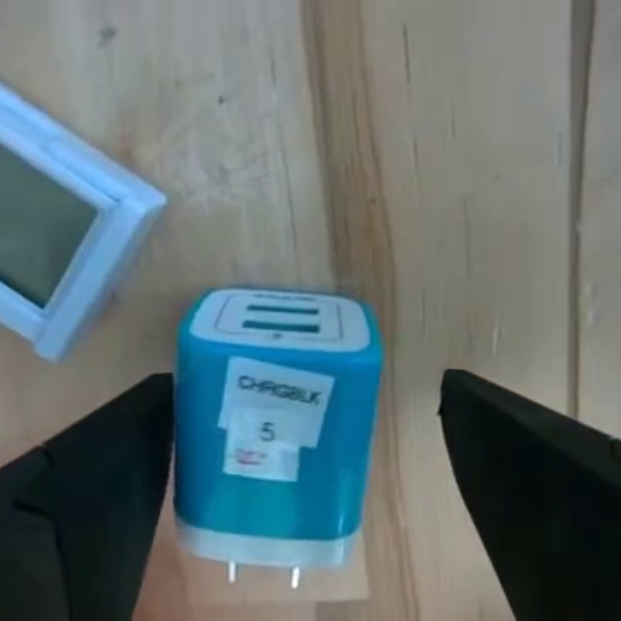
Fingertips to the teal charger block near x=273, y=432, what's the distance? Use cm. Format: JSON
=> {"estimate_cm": 2.4}
